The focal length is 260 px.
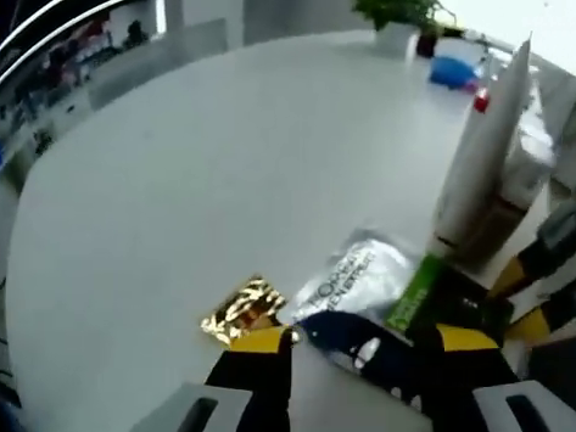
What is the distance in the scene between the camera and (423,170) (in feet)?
0.890

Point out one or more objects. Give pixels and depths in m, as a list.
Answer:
- small gold sachet (242, 312): 0.183 m
- round white table (205, 163): 0.324 m
- tall white tube (486, 150): 0.104 m
- potted plant (401, 3): 0.591 m

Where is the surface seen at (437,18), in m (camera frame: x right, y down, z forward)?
(0.511, -0.778, 0.652)

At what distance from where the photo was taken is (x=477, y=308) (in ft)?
0.492

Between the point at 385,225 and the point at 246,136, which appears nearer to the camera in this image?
the point at 385,225

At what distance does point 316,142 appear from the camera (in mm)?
329

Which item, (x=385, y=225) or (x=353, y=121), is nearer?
(x=385, y=225)

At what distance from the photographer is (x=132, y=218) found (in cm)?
27.2

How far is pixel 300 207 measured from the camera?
25.1cm

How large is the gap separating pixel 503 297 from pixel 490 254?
37 mm

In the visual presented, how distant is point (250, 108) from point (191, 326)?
36.9cm

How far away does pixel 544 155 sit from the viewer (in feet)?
0.313

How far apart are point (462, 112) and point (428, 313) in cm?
42.9

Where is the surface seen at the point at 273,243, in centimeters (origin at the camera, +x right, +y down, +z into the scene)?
(-1.3, 2.4, 22.4)

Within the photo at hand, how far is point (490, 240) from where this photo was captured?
0.143m

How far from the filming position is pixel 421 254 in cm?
19.4

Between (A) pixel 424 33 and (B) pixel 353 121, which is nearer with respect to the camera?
(B) pixel 353 121

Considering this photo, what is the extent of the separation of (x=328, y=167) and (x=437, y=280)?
0.174 metres
